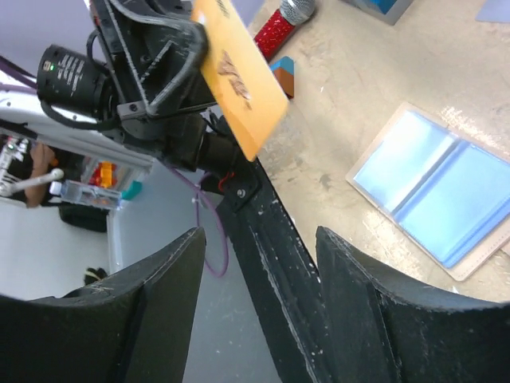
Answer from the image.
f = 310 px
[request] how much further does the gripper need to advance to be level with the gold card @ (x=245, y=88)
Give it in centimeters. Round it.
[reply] 5 cm
